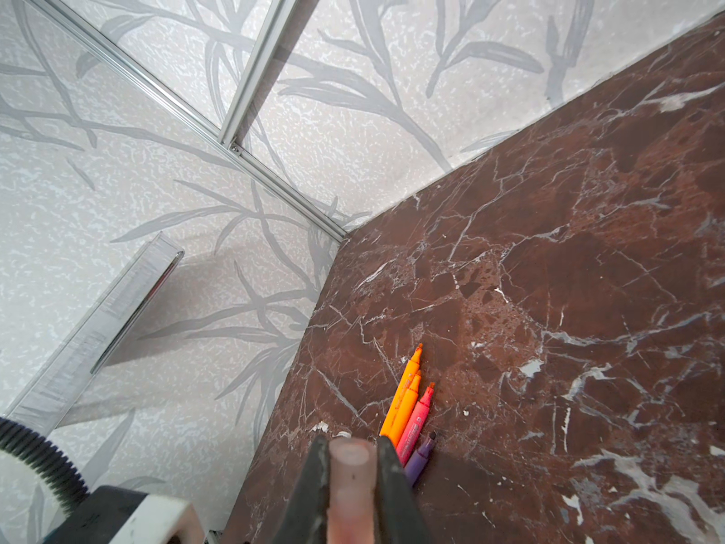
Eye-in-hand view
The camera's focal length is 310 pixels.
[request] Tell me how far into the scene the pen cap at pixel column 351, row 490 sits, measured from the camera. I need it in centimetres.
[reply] 6.9cm.
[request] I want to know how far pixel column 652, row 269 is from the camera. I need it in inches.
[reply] 10.5in.
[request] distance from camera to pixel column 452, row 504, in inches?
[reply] 11.3in.
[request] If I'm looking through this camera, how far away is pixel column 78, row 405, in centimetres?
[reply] 52.8cm.
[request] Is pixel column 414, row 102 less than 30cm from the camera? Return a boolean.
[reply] False
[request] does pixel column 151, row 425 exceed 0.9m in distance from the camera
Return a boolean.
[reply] False
